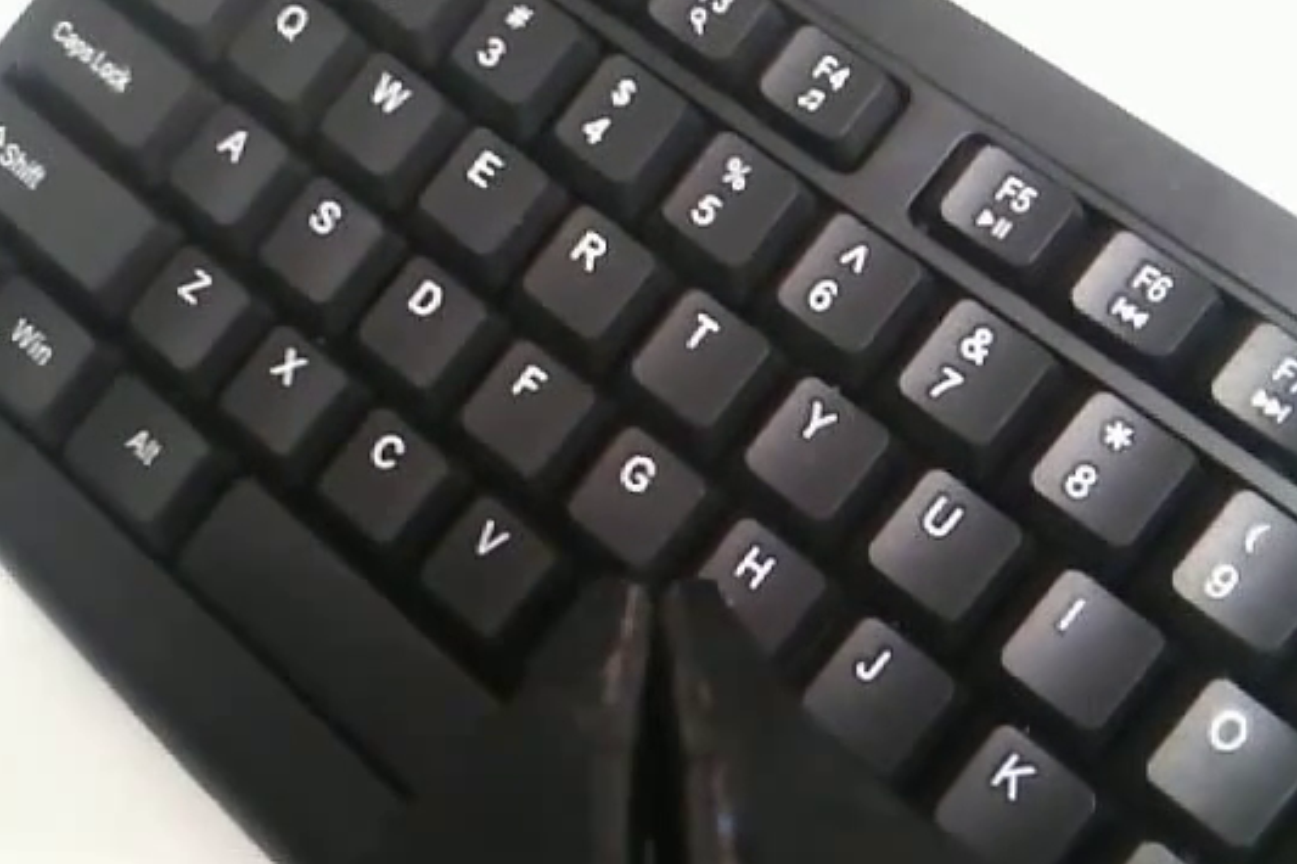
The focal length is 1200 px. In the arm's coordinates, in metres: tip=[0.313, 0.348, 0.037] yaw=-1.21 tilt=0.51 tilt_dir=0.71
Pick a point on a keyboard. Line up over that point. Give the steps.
Keyboard: pixel (594, 249)
Going straight down, the gripper lands at: (690, 696)
Offset right in the image: about -0.014 m
Offset up in the image: about 0.057 m
Image right, in the arm's axes = (cos(yaw), sin(yaw)) = (cos(-1.21), sin(-1.21)) = (0.353, -0.936)
Image up, in the arm's axes = (-sin(yaw), cos(yaw)) = (0.936, 0.353)
Move = offset right * image right + offset up * image up = -0.014 * (0.353, -0.936) + 0.057 * (0.936, 0.353) = (0.048, 0.033) m
New position = tip + move = (0.313, 0.348) + (0.048, 0.033) = (0.361, 0.381) m
Length of the move = sqrt(0.048^2 + 0.033^2) = 0.058 m
Lined up before moving (within 0.02 m)? 0.058 >= 0.02, so no
